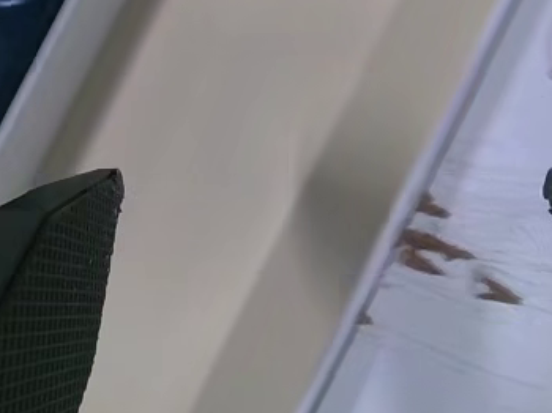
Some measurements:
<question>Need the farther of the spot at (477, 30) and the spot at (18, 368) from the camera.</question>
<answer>The farther one is the spot at (477, 30).</answer>
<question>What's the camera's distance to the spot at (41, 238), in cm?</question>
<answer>Depth: 7.2 centimetres.</answer>
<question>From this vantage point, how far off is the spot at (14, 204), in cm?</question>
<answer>7.9 centimetres.</answer>
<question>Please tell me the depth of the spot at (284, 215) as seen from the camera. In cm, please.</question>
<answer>Roughly 14.9 centimetres from the viewpoint.</answer>
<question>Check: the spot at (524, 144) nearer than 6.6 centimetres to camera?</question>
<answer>No</answer>
